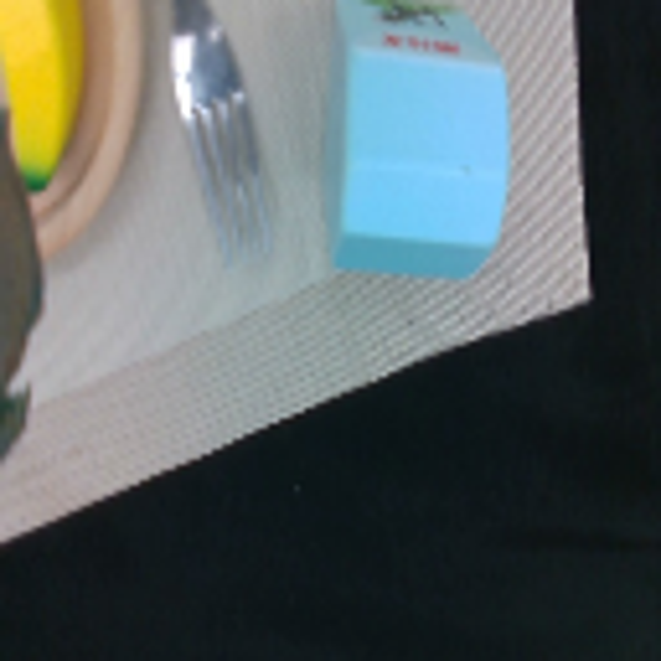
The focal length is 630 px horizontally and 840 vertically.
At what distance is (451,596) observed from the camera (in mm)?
342

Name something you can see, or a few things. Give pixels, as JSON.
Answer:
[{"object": "carton", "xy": [426, 142]}, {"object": "fork", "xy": [219, 142]}, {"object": "banana", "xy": [33, 80]}]

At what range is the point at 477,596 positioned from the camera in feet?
1.12

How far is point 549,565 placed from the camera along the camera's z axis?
0.34 meters

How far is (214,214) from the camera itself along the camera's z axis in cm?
28.0

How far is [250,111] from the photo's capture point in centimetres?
26.8

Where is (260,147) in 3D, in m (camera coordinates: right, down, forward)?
(-0.030, -0.061, 0.272)

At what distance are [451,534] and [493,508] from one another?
25 millimetres

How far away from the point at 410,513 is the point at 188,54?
20.6cm

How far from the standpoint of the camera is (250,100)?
26.7 centimetres

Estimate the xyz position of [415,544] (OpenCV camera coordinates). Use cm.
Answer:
(4.7, 8.5, 34.3)

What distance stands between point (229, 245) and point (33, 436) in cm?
12.2

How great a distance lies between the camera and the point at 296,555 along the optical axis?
13.58 inches

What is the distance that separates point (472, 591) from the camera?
13.45 inches
